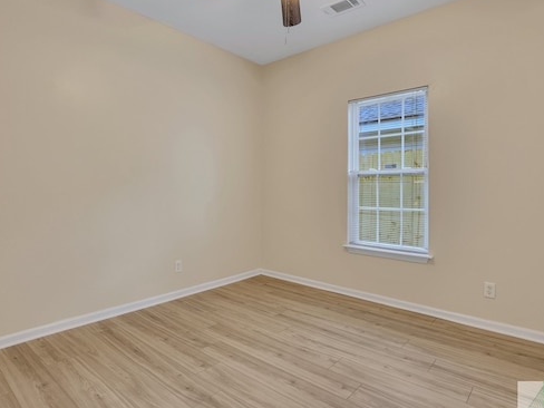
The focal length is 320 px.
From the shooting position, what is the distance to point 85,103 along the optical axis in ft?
9.06

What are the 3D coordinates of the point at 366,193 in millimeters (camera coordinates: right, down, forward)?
(1035, -121, 3487)

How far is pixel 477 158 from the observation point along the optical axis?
2701 millimetres

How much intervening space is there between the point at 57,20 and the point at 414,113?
3.25 meters

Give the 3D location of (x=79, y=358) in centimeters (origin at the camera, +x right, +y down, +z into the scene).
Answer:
(-133, 107, 227)

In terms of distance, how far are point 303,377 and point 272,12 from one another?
3.07 m

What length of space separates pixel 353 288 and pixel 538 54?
103 inches

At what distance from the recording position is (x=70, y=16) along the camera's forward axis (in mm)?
2646

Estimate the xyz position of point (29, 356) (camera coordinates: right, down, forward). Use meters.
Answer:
(-1.70, 1.06, 2.30)

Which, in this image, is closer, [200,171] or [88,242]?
[88,242]

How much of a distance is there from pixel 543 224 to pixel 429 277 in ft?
3.21

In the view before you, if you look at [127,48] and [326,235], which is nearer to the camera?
[127,48]

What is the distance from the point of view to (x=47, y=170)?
2578 mm

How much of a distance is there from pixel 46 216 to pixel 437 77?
358 cm

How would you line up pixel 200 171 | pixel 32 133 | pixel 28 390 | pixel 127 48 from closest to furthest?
pixel 28 390 → pixel 32 133 → pixel 127 48 → pixel 200 171

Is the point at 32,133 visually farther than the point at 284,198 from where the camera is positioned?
No

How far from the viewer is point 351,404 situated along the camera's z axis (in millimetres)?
1795

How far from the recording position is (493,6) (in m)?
2.56

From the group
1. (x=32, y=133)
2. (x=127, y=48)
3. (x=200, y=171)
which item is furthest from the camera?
(x=200, y=171)

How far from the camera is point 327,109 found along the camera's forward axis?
145 inches

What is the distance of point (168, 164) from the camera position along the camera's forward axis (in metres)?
3.38

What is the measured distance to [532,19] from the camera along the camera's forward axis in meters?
2.41

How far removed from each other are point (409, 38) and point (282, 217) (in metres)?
2.43
